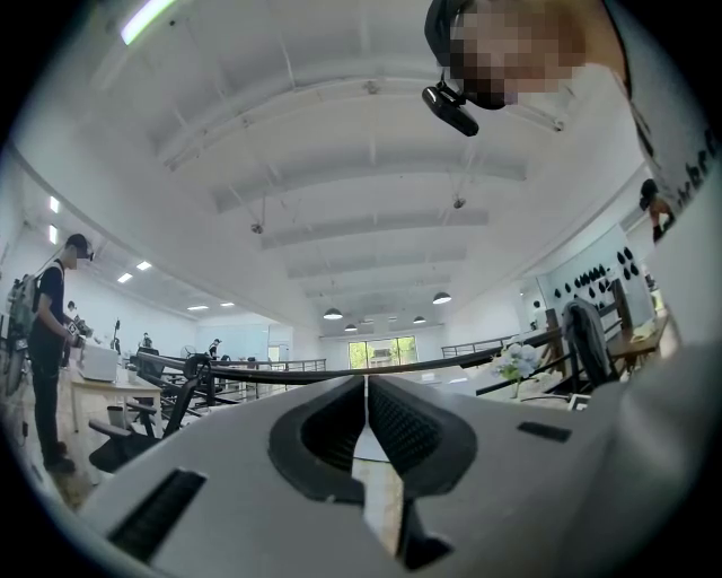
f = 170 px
**Question:** Say the depth of pixel (495, 181).
**Answer:** About 2.29 m

**Question:** What's the camera depth reading for pixel (392, 320)?
**Answer:** About 7.07 m

**Question:** camera to pixel (476, 191) distance pls
**Answer:** About 2.74 m

**Question:** 1 m — is pixel (392, 138) closer than that to the camera?
**Answer:** No

